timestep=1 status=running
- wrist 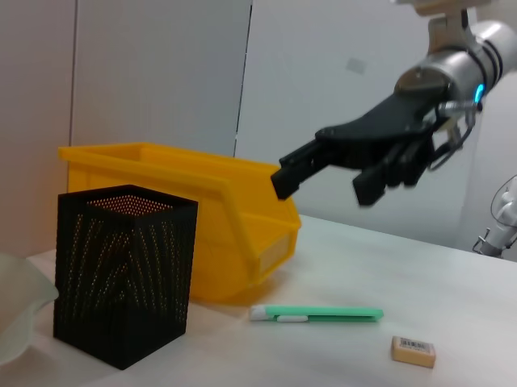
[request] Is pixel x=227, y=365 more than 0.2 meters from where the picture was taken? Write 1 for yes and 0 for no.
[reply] 1
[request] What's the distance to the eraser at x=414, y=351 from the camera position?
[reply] 0.390 meters.
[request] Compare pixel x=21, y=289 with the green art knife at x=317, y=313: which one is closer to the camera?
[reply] Pixel x=21, y=289.
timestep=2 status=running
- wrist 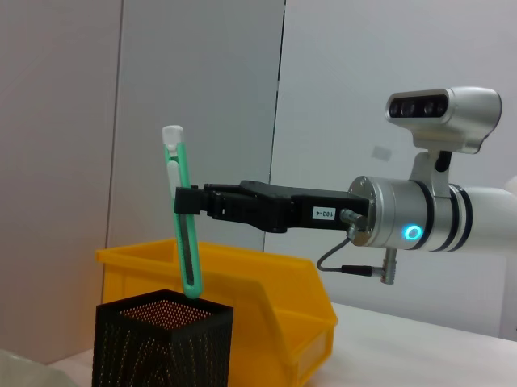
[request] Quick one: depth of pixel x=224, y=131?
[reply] 0.755 meters.
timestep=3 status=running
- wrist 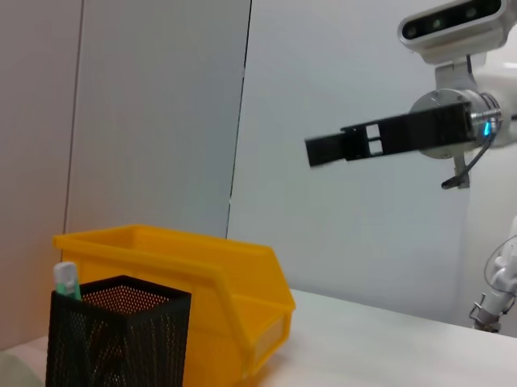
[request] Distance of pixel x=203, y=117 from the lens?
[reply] 0.790 meters.
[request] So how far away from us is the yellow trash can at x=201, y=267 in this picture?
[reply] 0.428 meters.
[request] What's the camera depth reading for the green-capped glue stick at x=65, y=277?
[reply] 0.349 meters.
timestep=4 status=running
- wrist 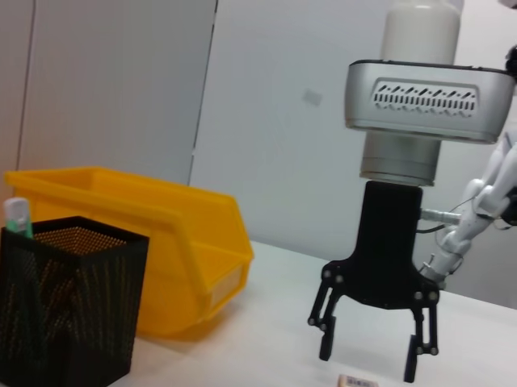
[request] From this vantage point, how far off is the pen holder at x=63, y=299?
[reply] 0.317 meters.
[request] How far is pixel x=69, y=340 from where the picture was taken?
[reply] 0.319 meters.
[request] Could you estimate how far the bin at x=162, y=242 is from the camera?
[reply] 0.429 meters.
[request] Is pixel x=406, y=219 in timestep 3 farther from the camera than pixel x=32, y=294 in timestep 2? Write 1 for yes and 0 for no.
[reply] 1
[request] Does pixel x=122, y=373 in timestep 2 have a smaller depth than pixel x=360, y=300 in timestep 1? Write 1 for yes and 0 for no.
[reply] 1
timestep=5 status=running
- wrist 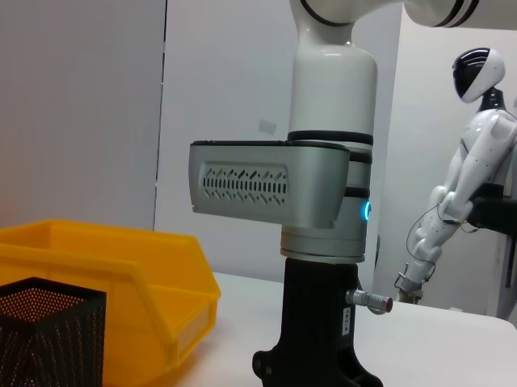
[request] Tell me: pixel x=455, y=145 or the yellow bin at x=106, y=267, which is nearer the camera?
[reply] The yellow bin at x=106, y=267.
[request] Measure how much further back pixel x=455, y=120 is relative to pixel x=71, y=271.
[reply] 1.928 meters.
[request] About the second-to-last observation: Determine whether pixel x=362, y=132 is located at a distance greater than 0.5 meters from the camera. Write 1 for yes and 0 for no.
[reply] 1
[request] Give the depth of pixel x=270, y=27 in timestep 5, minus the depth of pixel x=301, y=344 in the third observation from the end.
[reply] 0.236 meters.
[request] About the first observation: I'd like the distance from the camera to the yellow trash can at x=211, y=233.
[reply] 0.439 meters.
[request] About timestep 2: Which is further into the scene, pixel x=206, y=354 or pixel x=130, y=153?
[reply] Pixel x=130, y=153.
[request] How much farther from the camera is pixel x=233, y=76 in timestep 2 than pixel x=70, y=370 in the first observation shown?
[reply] 0.428 meters.
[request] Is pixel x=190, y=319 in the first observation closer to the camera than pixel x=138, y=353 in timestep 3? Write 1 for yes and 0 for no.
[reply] 0
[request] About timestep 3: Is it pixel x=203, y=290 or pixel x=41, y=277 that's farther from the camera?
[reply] Pixel x=41, y=277.
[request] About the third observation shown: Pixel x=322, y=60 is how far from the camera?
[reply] 0.851 meters.
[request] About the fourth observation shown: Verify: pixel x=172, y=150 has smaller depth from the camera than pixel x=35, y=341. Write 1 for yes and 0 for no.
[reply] 0
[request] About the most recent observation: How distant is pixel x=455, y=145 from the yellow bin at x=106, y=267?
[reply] 2.250 meters.
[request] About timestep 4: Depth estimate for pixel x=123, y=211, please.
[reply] 0.434 meters.
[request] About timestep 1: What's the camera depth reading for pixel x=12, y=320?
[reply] 0.330 meters.
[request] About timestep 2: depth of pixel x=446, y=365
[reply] 0.597 meters.
